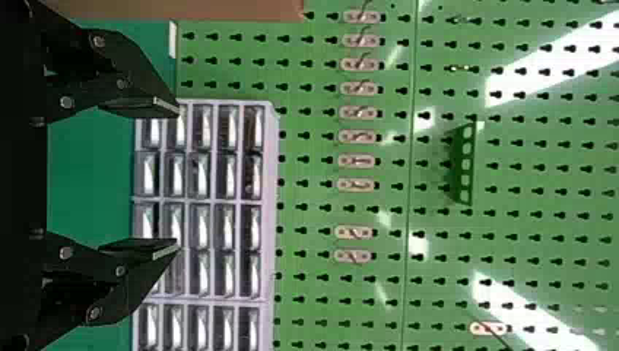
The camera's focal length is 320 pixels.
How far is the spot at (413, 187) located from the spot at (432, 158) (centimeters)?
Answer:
8.1 cm
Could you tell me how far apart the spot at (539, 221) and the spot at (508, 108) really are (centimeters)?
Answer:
27.3 cm
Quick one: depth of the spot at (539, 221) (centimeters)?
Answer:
72.9 cm
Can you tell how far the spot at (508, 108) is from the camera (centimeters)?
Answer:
72.4 cm
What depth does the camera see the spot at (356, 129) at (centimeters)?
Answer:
73.0 cm
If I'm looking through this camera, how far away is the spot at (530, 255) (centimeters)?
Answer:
73.2 cm
